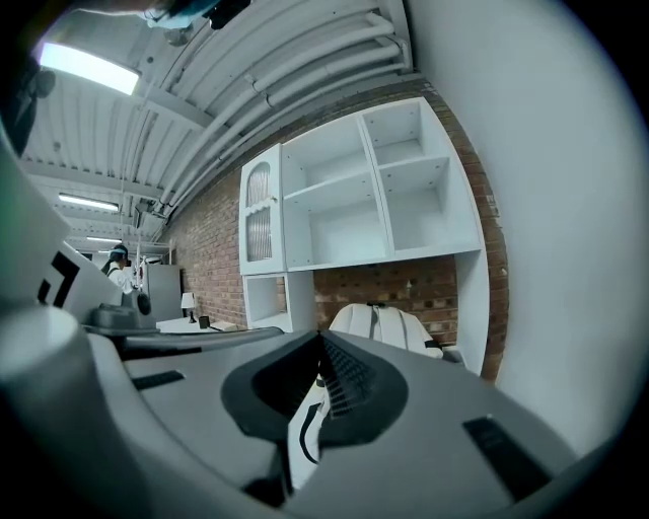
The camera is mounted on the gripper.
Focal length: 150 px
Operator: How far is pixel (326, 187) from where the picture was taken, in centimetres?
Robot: Around 58.0 centimeters.
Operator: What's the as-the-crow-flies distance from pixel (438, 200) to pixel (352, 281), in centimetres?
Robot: Around 58.5 centimeters.
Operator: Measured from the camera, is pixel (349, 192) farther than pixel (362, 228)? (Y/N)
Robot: N.
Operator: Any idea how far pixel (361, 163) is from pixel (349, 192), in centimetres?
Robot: Around 27.7 centimeters.
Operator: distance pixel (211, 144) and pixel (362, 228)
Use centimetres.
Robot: Around 171.1 centimeters.
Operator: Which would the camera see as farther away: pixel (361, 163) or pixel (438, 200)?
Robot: Pixel (361, 163).
